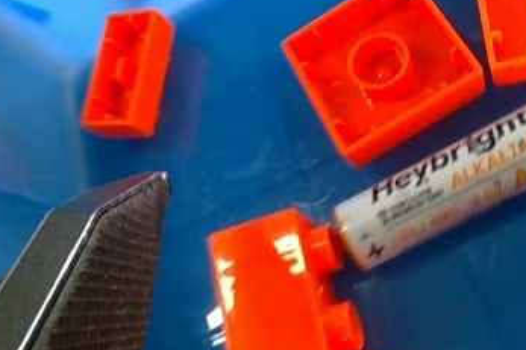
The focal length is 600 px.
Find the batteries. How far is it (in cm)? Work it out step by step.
Pixel: (466, 181)
Endpoints: (446, 147), (479, 213)
Apparent span = sqrt((479 - 446)**2 + (213 - 147)**2) = 74 px
Real span ~ 1.6 cm
Depth = focal length * real span / apparent span = 600 * 1.6 / 74 = 13.0 cm
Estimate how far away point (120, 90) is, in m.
0.17
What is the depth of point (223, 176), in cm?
16.4
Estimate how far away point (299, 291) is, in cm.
12.2
